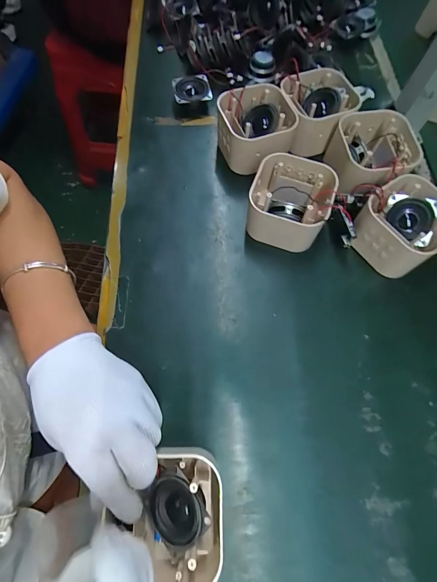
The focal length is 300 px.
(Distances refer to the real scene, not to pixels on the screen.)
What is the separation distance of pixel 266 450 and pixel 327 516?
0.074 m

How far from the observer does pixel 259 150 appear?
38.0cm

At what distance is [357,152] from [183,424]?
372mm

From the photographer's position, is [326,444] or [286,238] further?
[286,238]

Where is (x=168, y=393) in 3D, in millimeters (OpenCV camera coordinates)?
(-52, 105, 313)

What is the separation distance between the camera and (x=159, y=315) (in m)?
0.339

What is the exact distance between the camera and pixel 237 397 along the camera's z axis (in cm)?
31.0

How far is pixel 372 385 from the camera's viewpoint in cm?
31.4

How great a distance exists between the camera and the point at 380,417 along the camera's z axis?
304 millimetres

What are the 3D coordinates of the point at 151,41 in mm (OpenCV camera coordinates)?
(-114, -425, 515)

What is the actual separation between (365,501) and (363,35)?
0.682m

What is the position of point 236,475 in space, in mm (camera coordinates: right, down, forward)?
(16, 172, 283)

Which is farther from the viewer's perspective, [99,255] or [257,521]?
[99,255]

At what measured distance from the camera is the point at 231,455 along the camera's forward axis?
29.0 cm

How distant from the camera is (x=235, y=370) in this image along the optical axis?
1.043 feet

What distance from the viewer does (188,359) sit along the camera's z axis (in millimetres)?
320

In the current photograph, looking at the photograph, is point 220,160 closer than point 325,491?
No

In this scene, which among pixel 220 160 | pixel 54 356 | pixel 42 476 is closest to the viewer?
pixel 54 356

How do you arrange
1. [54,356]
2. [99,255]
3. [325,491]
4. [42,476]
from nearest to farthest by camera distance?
[54,356] → [325,491] → [42,476] → [99,255]

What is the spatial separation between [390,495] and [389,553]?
4.3 centimetres

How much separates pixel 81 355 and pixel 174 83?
0.409 m

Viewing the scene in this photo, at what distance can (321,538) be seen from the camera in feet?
0.876

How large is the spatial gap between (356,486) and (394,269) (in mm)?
229
